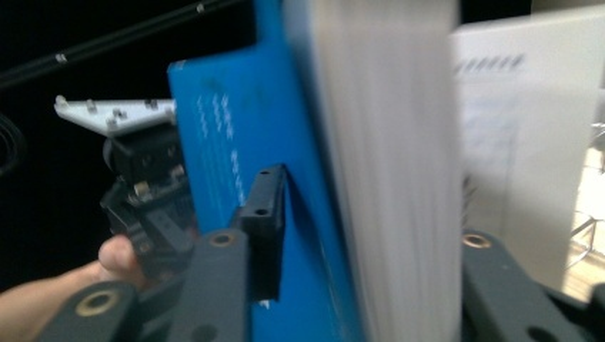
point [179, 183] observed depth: 22.9 centimetres
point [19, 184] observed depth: 101.7 centimetres
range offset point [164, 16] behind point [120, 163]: 83.4 centimetres
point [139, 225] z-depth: 21.2 centimetres
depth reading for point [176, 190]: 22.7 centimetres
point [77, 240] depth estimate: 115.2 centimetres
